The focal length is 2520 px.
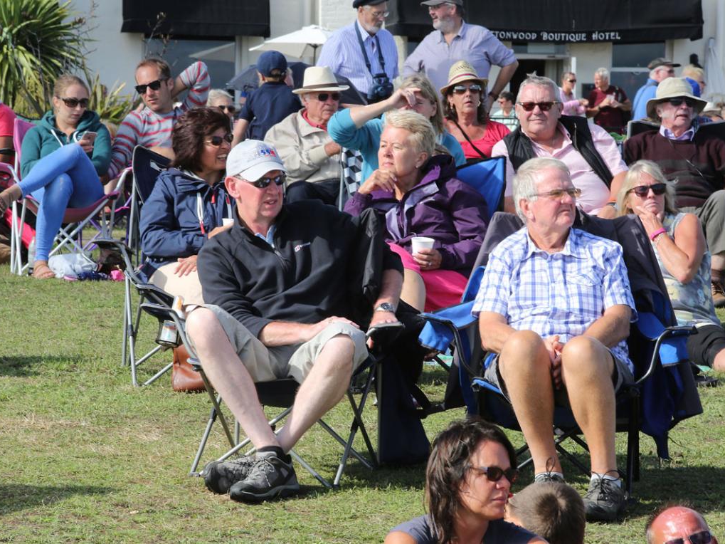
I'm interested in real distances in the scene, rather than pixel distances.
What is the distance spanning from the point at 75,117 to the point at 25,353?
6820 mm

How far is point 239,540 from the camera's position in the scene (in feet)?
25.7

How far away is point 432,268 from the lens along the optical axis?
1219 centimetres

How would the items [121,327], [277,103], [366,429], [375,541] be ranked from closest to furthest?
[375,541] → [366,429] → [121,327] → [277,103]

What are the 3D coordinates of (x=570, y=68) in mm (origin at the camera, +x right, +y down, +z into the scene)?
(3926, -3825, 47499)

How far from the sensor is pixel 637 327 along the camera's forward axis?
933cm

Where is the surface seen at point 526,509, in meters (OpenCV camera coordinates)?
(0.42, 0.61, 6.51)

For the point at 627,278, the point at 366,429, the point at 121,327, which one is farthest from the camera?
the point at 121,327

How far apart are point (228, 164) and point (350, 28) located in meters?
10.2

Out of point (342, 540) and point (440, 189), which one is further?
point (440, 189)

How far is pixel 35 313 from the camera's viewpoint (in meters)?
16.8

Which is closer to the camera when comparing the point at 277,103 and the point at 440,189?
the point at 440,189

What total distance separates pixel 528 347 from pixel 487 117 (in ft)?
24.8

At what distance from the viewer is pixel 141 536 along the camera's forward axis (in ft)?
25.9

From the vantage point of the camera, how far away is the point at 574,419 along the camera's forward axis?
8.73 meters

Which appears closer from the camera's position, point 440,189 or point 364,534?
point 364,534

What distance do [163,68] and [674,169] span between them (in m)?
4.90

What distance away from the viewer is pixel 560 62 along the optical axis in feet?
161

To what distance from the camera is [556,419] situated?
8.84 meters

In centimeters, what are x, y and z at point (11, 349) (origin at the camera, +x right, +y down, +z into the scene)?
(-199, 44, 1429)

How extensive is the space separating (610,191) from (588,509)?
6387mm

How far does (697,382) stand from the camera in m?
12.7

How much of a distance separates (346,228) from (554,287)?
116cm
